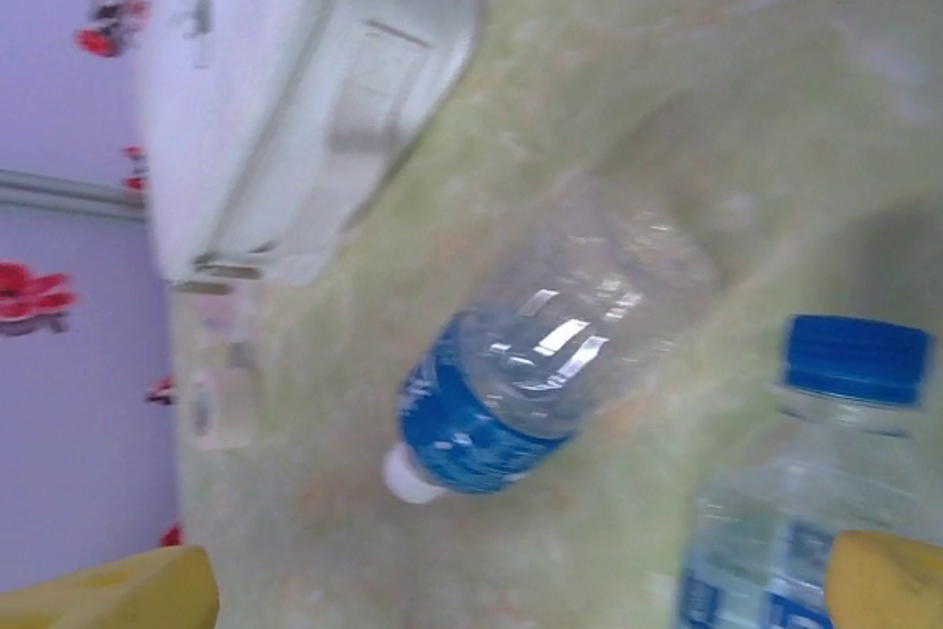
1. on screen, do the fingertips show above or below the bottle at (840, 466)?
Below
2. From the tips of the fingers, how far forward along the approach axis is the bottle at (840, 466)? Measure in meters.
Roughly 0.047 meters
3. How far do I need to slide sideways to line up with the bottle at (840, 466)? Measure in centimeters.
Right: 7.6 centimeters
